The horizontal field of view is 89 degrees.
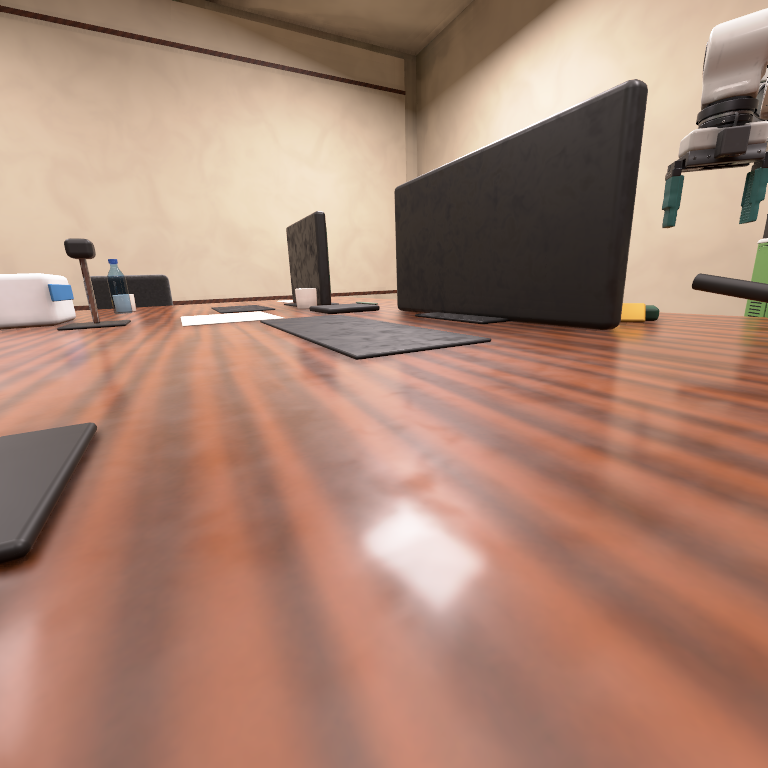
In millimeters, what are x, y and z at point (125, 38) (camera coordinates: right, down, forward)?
(-2116, -2828, 3178)

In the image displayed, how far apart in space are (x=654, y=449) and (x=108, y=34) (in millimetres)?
4713

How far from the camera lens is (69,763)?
80mm

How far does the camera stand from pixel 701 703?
0.086 meters

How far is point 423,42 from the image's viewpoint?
4.150 m

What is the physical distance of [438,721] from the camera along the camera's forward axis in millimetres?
85

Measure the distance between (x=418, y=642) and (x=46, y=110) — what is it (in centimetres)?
455.2

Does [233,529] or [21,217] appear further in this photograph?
[21,217]

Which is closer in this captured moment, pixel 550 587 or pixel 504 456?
pixel 550 587

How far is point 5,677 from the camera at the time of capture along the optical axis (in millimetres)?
98

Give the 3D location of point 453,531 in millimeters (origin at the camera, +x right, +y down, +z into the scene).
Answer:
(27, 56, 148)

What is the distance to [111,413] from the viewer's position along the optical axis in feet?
1.007

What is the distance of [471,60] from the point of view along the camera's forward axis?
367.5 cm

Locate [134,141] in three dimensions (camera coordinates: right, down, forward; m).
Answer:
(-2.148, -2.088, 3.342)

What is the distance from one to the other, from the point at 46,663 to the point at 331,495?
0.101 m

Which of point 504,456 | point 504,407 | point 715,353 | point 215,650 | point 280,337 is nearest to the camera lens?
point 215,650

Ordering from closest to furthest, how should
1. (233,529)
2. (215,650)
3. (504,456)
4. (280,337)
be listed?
(215,650) < (233,529) < (504,456) < (280,337)

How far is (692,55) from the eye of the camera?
2213 mm

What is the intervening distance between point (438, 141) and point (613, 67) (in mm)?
1999

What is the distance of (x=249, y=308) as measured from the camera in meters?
1.561

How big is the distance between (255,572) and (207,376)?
335 mm

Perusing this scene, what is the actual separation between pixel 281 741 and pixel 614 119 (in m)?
0.767

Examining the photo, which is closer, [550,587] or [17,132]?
[550,587]
